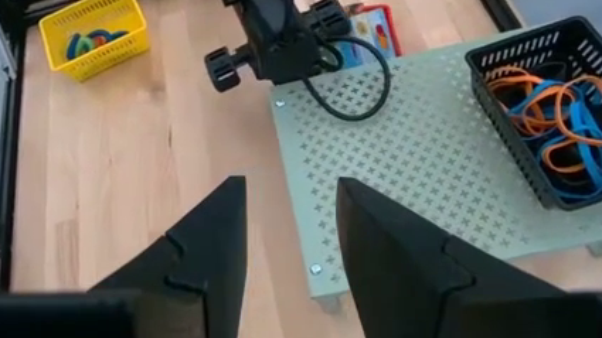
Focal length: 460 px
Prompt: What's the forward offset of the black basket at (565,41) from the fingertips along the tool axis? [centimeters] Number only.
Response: 32.4

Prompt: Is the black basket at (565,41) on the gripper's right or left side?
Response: right

